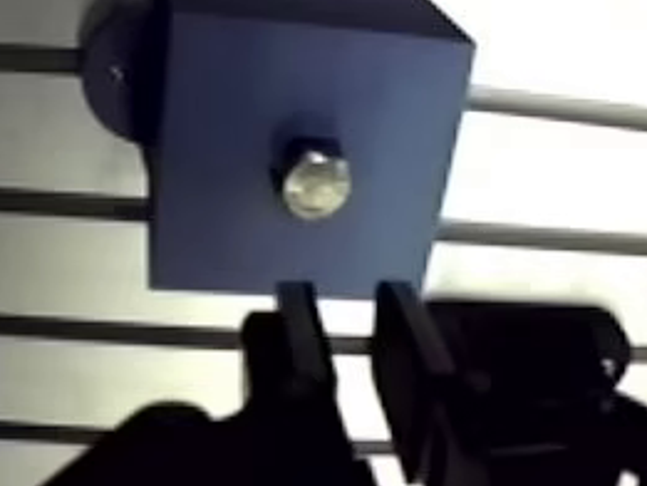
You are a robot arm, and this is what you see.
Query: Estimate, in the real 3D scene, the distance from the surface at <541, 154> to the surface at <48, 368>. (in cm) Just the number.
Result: 19.3
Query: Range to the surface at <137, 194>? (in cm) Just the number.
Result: 30.8
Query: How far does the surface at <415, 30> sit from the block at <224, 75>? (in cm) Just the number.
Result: 4.9
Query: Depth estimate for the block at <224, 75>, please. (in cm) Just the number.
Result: 22.1
